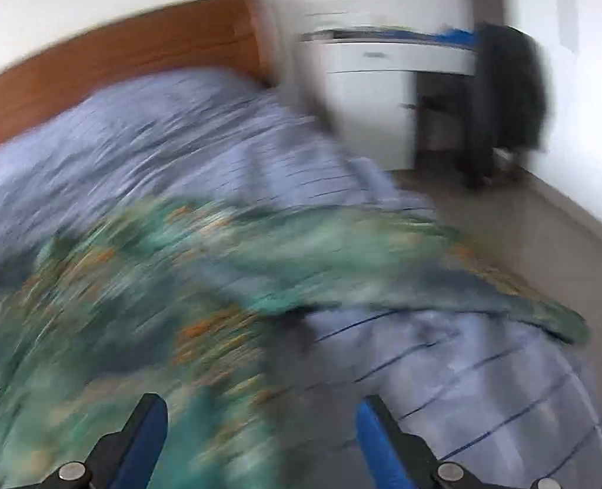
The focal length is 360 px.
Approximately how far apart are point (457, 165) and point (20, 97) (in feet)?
8.091

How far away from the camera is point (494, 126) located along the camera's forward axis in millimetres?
1484

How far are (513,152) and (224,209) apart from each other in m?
1.909

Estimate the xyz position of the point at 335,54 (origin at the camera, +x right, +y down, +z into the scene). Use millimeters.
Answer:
(173, -853, 1458)

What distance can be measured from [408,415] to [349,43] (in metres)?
1.593

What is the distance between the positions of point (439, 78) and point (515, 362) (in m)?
1.821

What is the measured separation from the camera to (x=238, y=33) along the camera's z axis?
1.584m

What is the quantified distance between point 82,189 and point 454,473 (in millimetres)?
963

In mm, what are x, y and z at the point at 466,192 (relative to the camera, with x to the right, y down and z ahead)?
(847, -287, 1708)

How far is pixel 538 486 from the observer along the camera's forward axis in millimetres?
57

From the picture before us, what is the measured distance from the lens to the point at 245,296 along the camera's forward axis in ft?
1.114

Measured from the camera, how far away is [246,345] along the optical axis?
0.284 meters

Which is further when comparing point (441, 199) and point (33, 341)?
point (441, 199)

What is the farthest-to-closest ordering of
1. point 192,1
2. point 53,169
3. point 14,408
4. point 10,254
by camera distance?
1. point 192,1
2. point 53,169
3. point 10,254
4. point 14,408

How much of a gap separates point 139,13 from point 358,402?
1939 mm

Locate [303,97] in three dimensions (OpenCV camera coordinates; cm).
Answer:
(3.3, -83.9, 195.2)

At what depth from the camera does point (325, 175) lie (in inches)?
23.61

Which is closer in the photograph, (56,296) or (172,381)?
(172,381)

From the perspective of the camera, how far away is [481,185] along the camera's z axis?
1.659 meters

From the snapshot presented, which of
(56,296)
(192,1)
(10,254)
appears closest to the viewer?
(56,296)

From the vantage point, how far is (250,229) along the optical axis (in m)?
0.429

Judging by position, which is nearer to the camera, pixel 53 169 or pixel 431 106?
pixel 53 169

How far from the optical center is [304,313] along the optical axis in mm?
338
